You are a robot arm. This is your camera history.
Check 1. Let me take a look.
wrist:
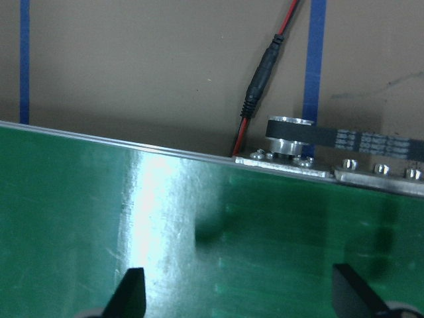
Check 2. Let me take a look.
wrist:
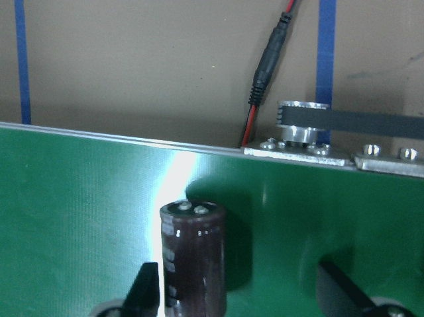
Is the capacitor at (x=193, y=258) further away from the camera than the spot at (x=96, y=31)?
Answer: No.
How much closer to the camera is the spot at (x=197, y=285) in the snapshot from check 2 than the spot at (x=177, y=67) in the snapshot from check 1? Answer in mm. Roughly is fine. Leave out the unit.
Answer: 101
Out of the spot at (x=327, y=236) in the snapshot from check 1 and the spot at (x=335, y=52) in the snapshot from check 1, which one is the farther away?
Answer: spot at (x=335, y=52) in the snapshot from check 1
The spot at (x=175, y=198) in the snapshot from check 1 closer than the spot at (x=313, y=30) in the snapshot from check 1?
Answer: Yes.
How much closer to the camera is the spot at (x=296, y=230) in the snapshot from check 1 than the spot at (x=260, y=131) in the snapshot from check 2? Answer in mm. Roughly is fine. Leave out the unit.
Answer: 54
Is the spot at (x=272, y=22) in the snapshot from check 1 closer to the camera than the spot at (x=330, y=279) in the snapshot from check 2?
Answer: No.
